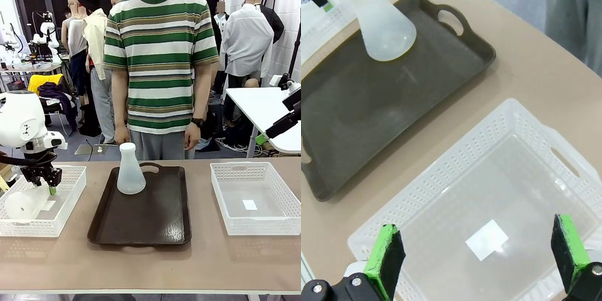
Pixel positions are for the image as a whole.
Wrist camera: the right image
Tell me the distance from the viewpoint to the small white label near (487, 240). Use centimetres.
36.3 centimetres
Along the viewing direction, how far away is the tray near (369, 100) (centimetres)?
45.8 centimetres
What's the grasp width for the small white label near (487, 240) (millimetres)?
51 millimetres
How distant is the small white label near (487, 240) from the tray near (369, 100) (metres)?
0.321 metres
